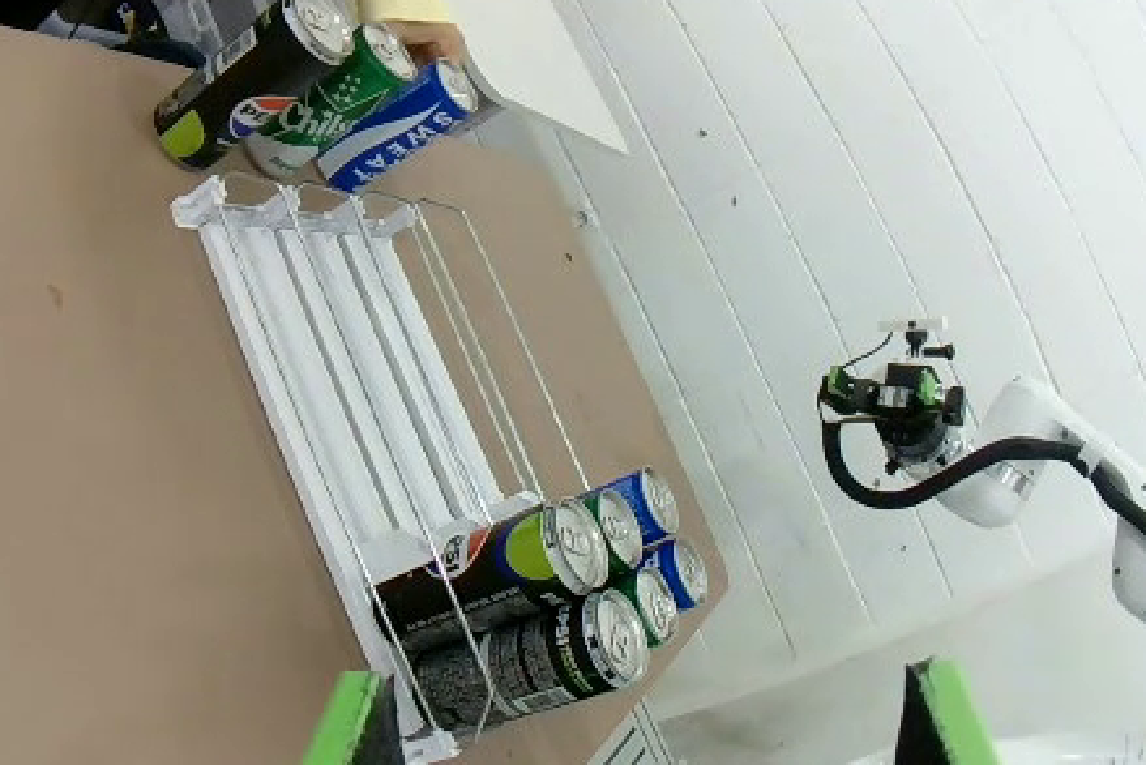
In the photo, the dark-labelled can at (573, 654) appears, relative to the rack at (322, 272), more to the right.
The move from the blue-and-white can at (439, 103) to the dark-labelled can at (573, 654) in camera left/right, up/down and forward/back is 8.6 centimetres to the right, 35.4 centimetres down and 19.1 centimetres back.
The way the dark-labelled can at (573, 654) must go, vertically in the frame, to land at the rack at (322, 272) is up.
